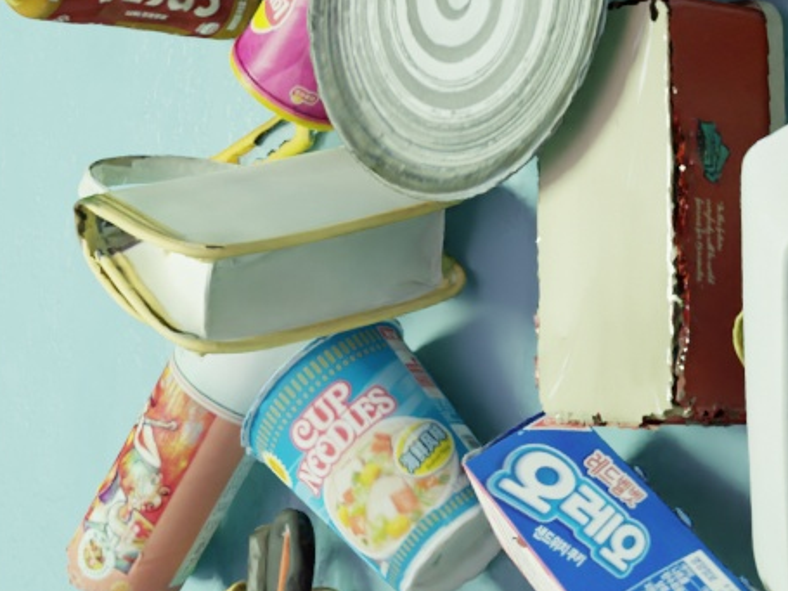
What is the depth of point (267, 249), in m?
0.741
